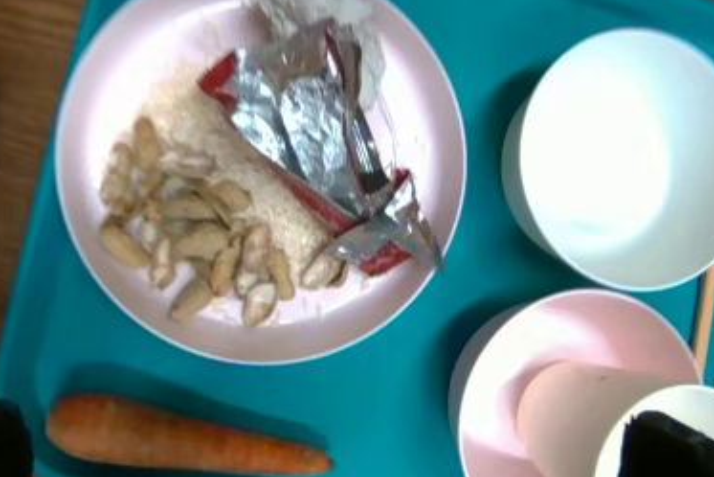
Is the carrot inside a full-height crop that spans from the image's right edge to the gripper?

no

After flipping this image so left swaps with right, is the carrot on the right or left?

right

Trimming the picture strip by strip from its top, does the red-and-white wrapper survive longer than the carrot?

no

